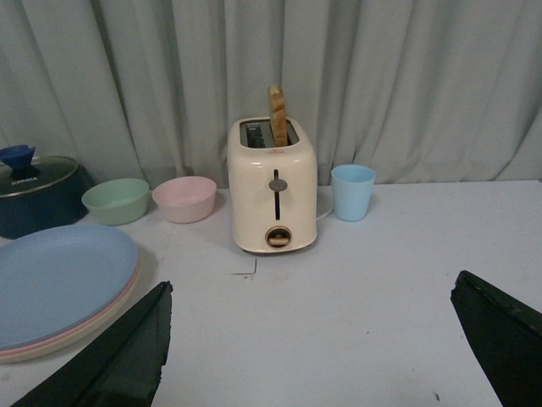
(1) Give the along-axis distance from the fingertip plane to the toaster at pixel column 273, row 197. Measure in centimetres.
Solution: About 33.4 centimetres
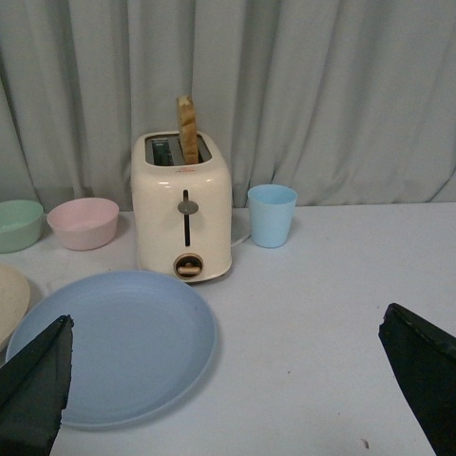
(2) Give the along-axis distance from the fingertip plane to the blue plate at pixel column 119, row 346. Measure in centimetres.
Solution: About 23.2 centimetres
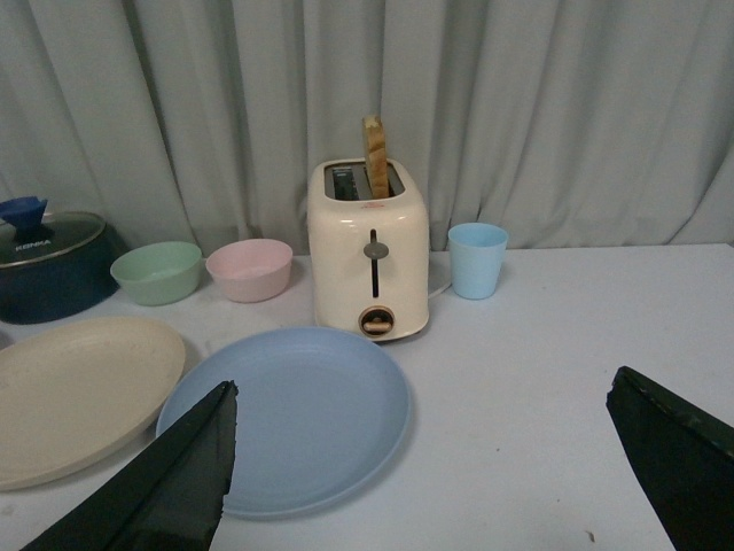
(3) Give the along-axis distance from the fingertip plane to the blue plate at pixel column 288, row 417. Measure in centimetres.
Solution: About 23.3 centimetres
